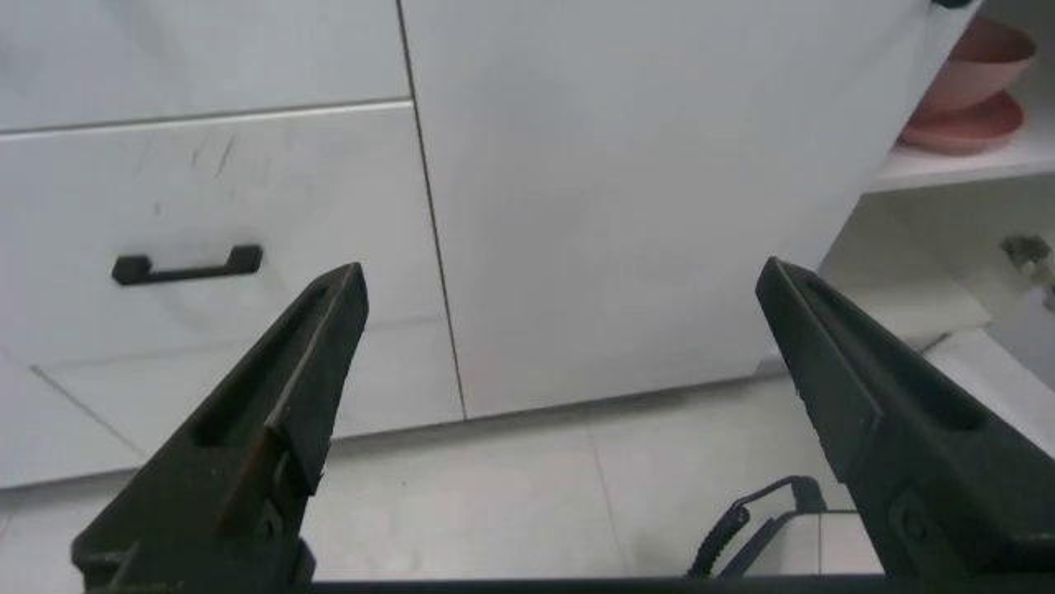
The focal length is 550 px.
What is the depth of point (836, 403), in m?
0.10
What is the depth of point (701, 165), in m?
0.44
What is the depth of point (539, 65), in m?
0.34
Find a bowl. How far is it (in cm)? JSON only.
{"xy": [994, 50], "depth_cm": 57.3}
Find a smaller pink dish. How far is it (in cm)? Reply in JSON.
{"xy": [973, 131], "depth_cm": 54.8}
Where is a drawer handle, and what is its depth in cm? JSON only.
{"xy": [134, 273], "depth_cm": 39.5}
